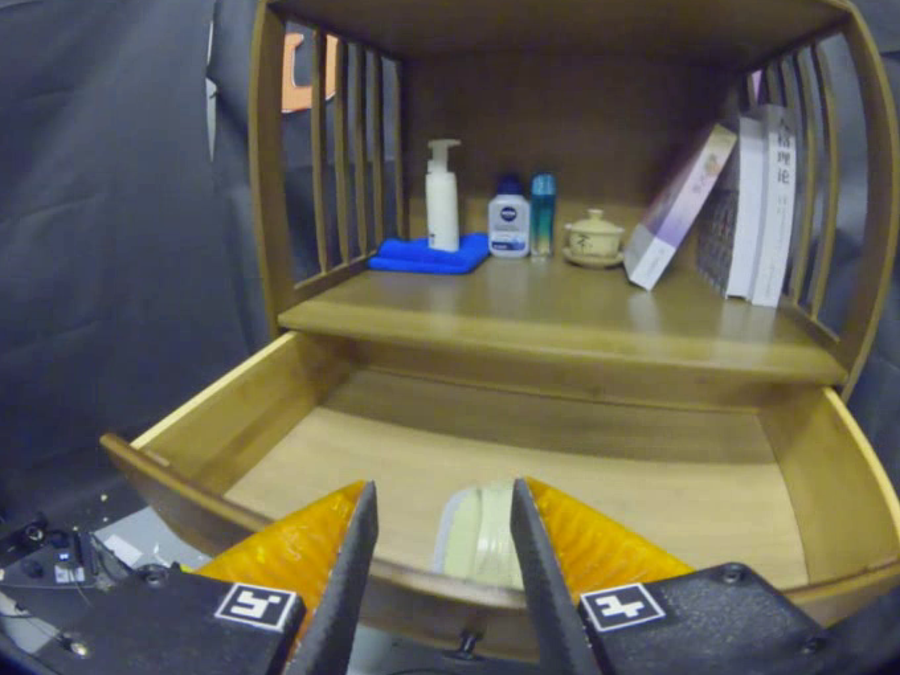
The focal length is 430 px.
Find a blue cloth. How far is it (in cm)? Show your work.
Pixel: (401, 254)
Edges: (368, 261), (487, 252)
Span in the image = sqrt((487 - 368)**2 + (261 - 252)**2) = 119 px
True span ~ 16.3 cm
Distance from the camera = focal length * true span / span in the image = 430 * 16.3 / 119 = 58.9 cm
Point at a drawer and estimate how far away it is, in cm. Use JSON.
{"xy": [736, 473], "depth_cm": 29.2}
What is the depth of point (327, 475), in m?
0.335
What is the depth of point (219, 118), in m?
1.005
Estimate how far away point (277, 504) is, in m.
0.295
